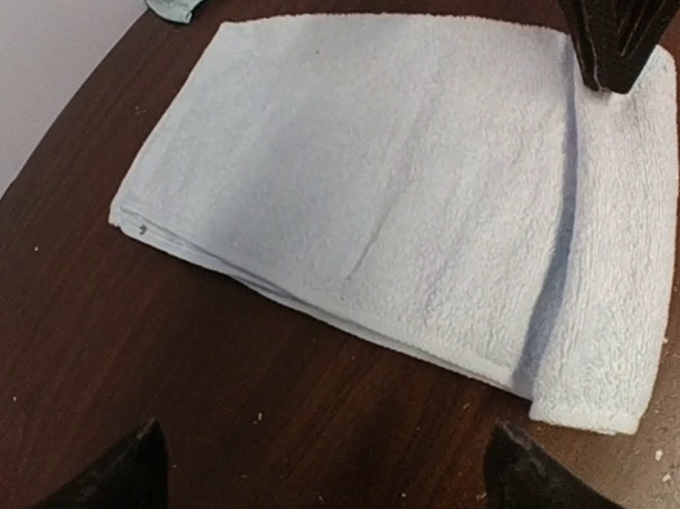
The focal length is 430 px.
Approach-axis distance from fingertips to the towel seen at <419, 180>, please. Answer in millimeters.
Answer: 111 mm
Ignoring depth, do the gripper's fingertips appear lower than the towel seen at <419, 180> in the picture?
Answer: yes
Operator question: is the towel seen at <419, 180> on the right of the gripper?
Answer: yes
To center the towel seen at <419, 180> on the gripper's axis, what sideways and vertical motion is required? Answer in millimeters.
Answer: 40 mm to the right, 31 mm up
